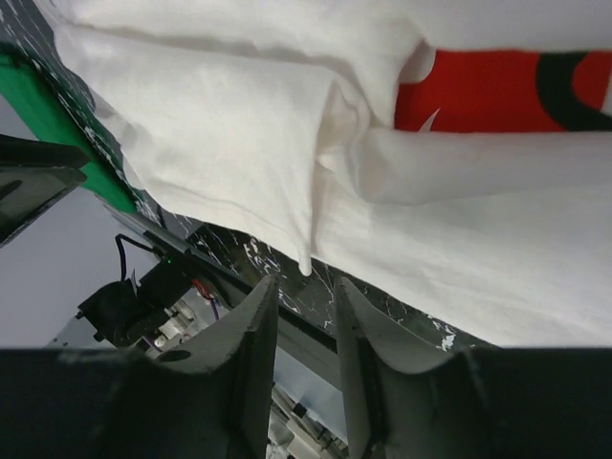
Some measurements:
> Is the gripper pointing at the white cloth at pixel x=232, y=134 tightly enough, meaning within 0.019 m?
No
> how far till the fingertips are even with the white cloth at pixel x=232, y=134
Approx. 6.3 cm.
